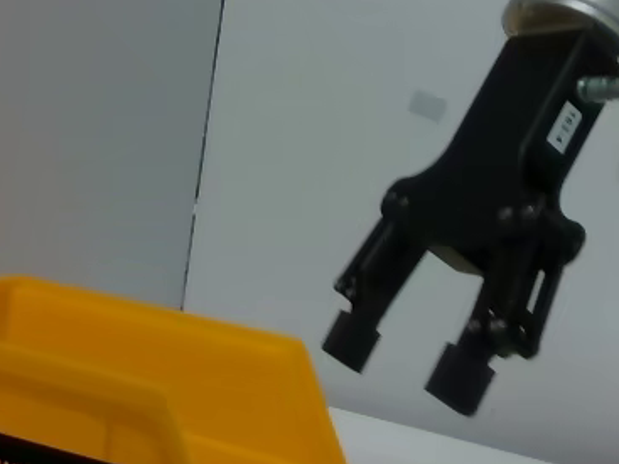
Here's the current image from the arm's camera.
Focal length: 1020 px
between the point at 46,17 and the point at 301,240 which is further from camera the point at 301,240
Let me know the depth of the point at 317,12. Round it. 89 centimetres
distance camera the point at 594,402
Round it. 84 centimetres
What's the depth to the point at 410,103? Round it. 87 centimetres
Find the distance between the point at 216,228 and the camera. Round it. 93 centimetres
